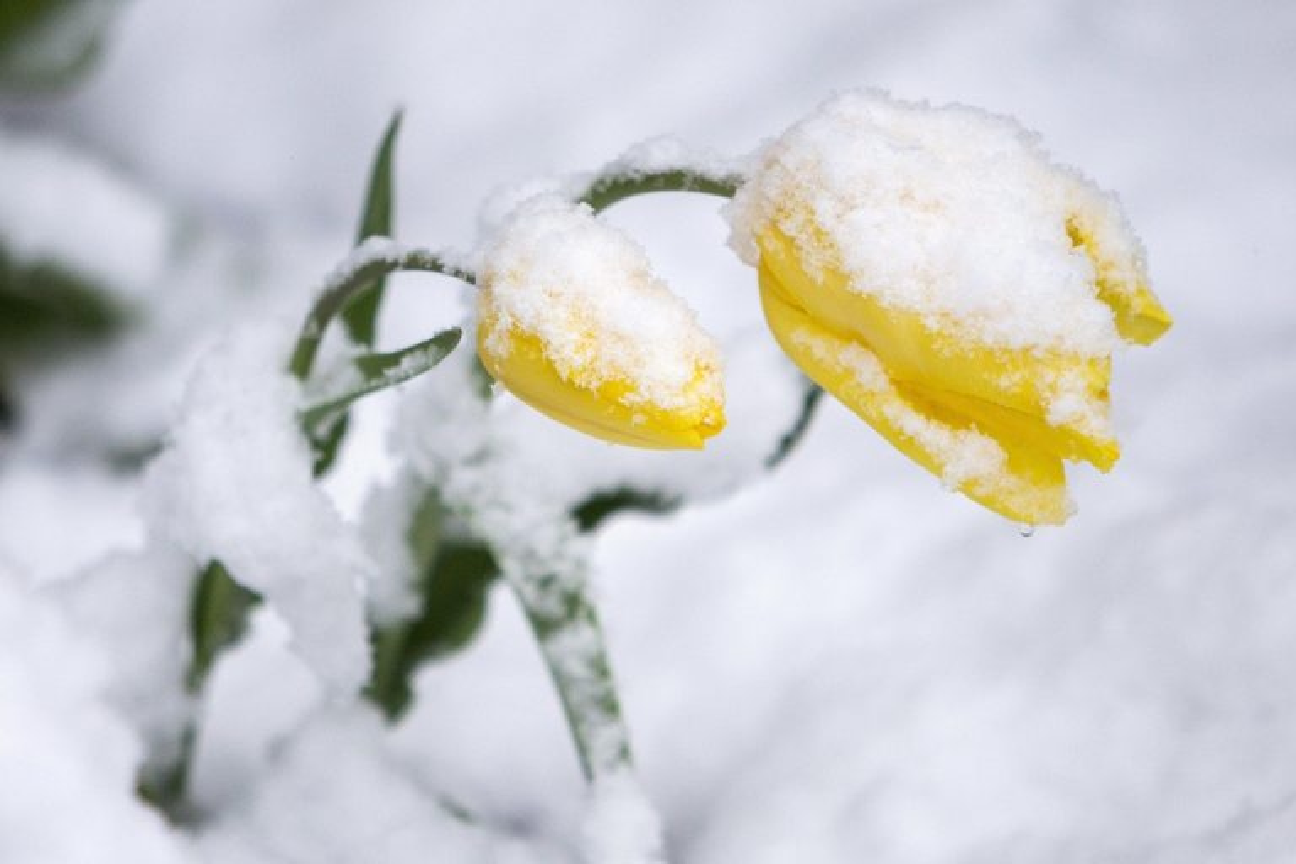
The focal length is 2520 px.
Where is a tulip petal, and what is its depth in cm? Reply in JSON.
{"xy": [961, 361], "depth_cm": 34.1}
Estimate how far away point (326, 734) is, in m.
0.466
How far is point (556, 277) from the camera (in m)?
0.347
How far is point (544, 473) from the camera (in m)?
0.448
